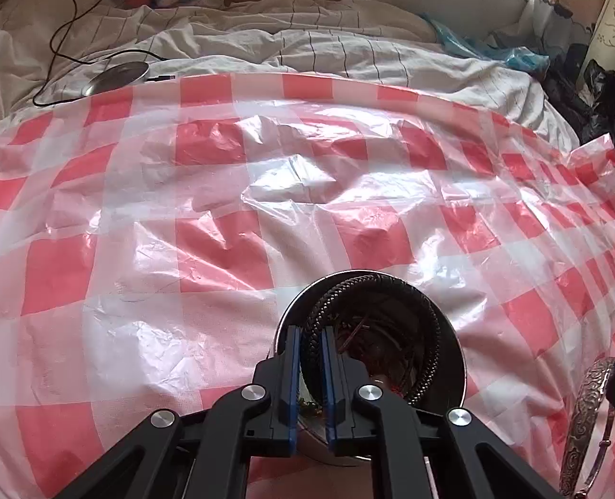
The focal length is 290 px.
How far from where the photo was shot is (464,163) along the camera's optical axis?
0.322 metres

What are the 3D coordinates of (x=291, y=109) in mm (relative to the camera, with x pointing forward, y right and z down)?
(274, -16, -142)

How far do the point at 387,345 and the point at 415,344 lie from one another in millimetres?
15

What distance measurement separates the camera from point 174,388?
0.116 m

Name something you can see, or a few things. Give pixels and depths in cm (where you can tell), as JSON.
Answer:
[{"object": "metal bowl", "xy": [449, 334], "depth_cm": 13.9}, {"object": "red-checked plastic sheet", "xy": [193, 256], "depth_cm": 16.8}, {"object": "black braided bracelet", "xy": [422, 333]}]

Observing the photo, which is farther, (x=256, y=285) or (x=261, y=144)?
(x=261, y=144)

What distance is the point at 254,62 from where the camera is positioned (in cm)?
39.8

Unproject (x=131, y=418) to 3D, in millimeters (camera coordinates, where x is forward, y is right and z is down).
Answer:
(101, -81, 77)

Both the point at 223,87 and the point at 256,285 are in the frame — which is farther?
the point at 223,87

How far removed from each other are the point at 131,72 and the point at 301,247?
1.145 ft

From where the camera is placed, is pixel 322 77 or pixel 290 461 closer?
pixel 290 461

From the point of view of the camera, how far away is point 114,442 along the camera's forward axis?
92mm

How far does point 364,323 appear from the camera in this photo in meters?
0.153

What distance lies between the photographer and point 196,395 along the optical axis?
0.393 feet

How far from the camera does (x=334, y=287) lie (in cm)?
13.6

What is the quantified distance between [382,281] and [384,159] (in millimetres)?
165

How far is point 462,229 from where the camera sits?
25.0 cm

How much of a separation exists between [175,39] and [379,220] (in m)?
0.454
